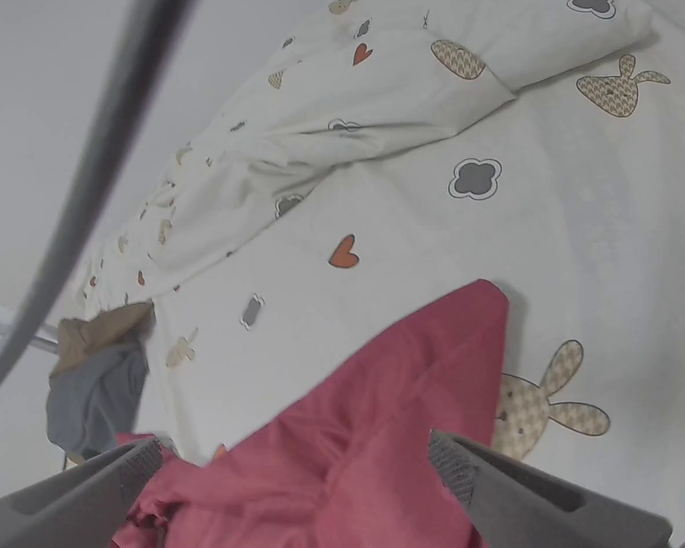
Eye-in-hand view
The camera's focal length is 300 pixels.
Check which of pixel (437, 378) and pixel (284, 347) is farther from the camera. Answer in JSON. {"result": "pixel (284, 347)"}
Can you measure pixel (544, 201) to pixel (313, 127)? In cm, please. Answer in JSON. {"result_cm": 25.0}
What depth would a depth sensor at the camera report for pixel (544, 201)? In cm, please. Answer in JSON. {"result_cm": 19.9}
Is it the case that pixel (210, 195) lies farther from the camera than pixel (313, 127)? Answer in JSON. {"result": true}
Is the separation between pixel (229, 265) and the camera under 100 cm? Answer in JSON. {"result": true}
How far is pixel (230, 347) from where the picture was taken? In cm, please. Answer in JSON. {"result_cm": 35.7}
Tell me the distance between pixel (230, 347) and pixel (210, 195). In cm, please. Answer in JSON. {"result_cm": 24.2}
